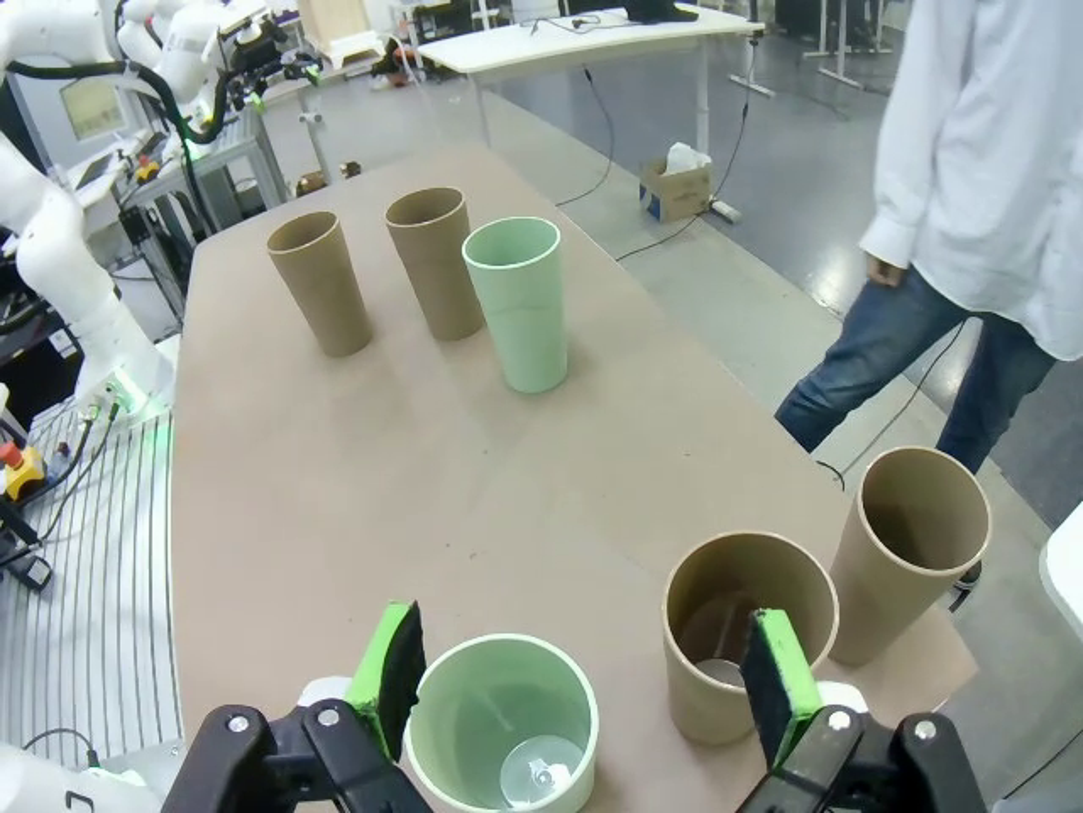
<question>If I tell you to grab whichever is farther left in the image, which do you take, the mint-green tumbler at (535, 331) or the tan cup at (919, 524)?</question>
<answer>the mint-green tumbler</answer>
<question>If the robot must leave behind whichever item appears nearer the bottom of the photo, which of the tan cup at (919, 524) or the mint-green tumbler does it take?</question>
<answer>the mint-green tumbler</answer>
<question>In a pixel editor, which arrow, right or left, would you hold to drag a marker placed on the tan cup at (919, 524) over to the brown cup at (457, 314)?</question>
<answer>left</answer>
